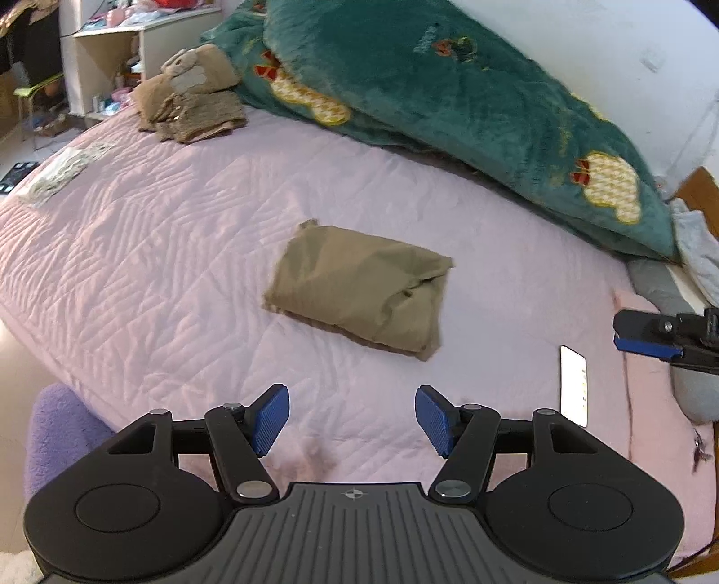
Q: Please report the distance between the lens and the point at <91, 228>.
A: The point at <91, 228> sits about 0.443 metres away.
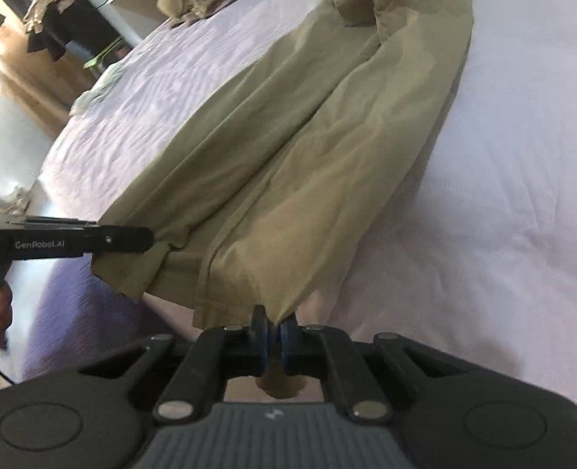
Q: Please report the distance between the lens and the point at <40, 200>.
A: The point at <40, 200> sits about 2.045 metres away.
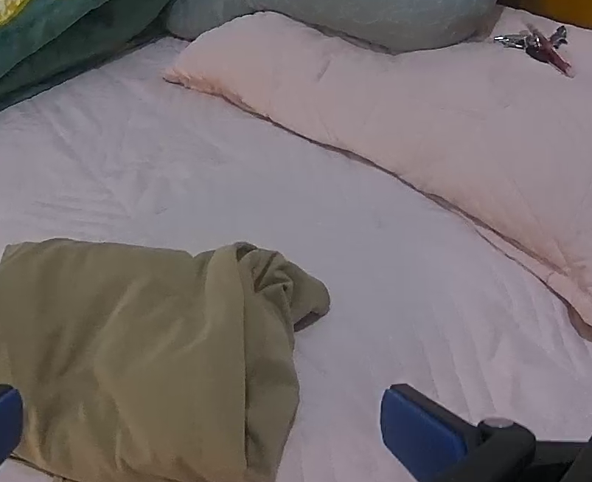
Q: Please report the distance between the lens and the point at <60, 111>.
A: The point at <60, 111> sits about 0.709 metres away.
